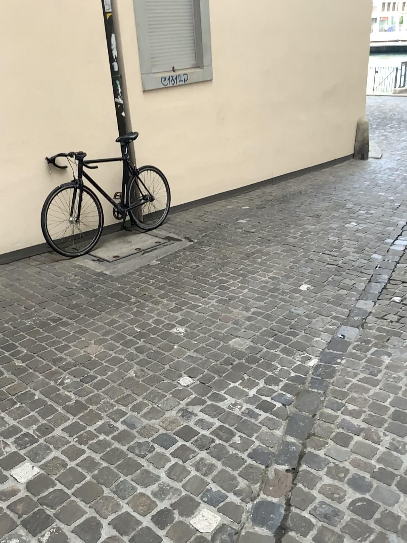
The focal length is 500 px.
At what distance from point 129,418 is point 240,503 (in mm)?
715

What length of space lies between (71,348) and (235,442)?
4.17ft

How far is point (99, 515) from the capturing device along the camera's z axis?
185 cm

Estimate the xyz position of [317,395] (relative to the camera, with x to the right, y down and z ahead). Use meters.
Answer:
(0.58, 0.63, 2.53)

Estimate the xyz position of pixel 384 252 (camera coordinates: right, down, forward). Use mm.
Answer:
(1631, -169, 4492)

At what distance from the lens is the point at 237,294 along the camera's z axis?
12.3ft

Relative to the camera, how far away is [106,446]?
86.4 inches

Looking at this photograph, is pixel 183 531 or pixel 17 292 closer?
pixel 183 531

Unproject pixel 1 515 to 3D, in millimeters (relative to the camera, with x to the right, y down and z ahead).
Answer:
(-757, 910, 1854)

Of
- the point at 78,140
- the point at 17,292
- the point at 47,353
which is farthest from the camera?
the point at 78,140

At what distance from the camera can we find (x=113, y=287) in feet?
12.8

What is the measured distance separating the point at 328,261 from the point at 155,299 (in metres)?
1.59

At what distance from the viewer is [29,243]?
4.59 m

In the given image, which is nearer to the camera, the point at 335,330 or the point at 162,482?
the point at 162,482

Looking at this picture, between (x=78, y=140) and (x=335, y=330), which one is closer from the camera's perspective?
(x=335, y=330)

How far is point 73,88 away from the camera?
457 centimetres

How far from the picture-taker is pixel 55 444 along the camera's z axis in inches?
86.9

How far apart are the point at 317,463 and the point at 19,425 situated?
1.36 metres

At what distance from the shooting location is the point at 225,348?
3013mm

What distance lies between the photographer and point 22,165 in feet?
14.2

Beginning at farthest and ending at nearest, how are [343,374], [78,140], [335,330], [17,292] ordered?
[78,140], [17,292], [335,330], [343,374]

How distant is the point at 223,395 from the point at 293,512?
79 centimetres

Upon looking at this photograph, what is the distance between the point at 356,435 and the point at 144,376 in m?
1.14
